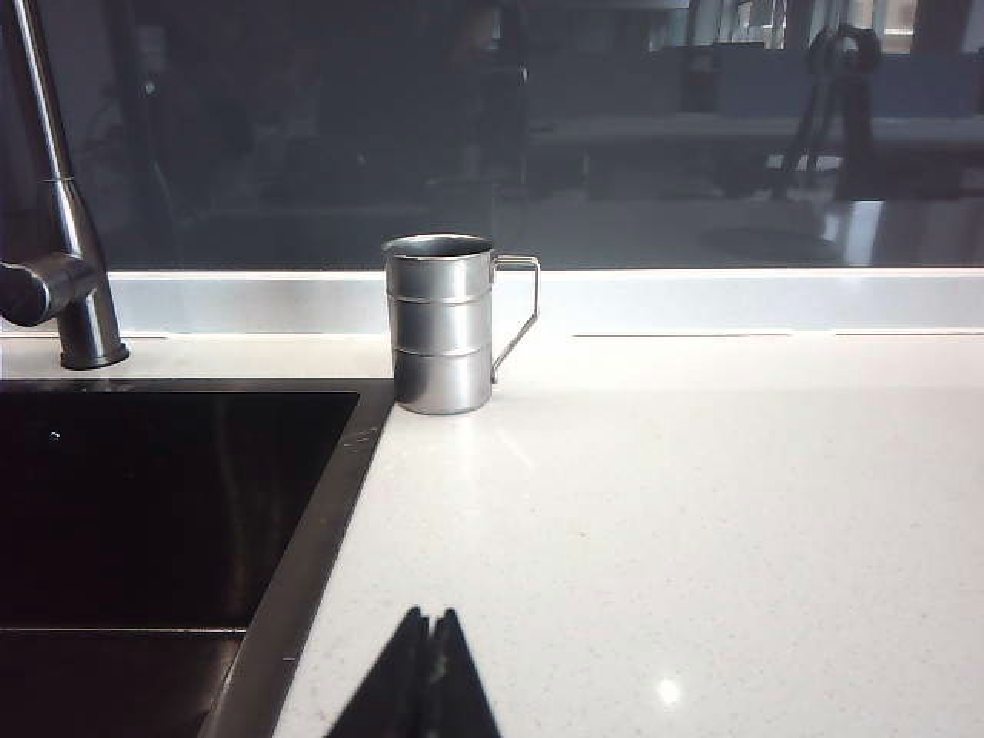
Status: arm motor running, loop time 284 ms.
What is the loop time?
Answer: The loop time is 284 ms.
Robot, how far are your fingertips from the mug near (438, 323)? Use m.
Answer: The distance separating the mug near (438, 323) from the fingertips is 0.349 m.
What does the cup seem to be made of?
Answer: It seems to be made of metal.
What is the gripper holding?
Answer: Nothing, it's empty.
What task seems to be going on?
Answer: The gripper may be about to reach for the metal cup by the sink.
